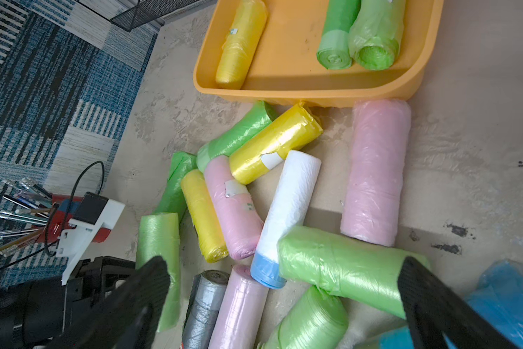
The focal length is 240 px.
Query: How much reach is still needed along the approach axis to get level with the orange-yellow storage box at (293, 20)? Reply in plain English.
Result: 38.8 centimetres.
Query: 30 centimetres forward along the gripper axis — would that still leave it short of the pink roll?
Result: nope
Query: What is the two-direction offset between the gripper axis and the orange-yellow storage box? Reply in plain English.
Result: Move 1.5 centimetres right and 7.6 centimetres up to align with the orange-yellow storage box.
